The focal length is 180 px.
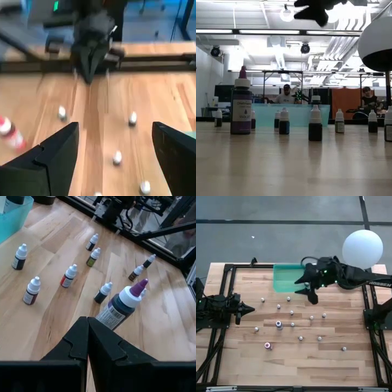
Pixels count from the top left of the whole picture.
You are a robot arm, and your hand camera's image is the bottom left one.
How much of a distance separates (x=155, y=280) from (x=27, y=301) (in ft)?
1.397

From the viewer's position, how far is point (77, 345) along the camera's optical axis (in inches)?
2.65

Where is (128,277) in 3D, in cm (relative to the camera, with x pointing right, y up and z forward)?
(7.8, 4.4, 48.9)

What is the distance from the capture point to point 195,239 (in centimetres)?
74.8

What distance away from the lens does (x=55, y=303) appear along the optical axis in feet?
0.942

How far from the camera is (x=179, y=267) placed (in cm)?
77.2

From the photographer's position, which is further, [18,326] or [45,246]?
[45,246]

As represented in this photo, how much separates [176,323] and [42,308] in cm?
32.6

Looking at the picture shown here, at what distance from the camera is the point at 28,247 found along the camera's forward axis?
354 mm

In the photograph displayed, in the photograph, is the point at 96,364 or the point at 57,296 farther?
the point at 57,296

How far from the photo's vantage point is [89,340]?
86 mm

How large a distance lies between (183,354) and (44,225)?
17.39 inches

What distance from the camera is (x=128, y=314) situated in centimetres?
25.0

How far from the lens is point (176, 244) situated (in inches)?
31.15

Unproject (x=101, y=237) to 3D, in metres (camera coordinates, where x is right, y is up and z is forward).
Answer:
(0.010, 0.191, 0.601)

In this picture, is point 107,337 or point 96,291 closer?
point 107,337

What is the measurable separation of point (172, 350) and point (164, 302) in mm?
154
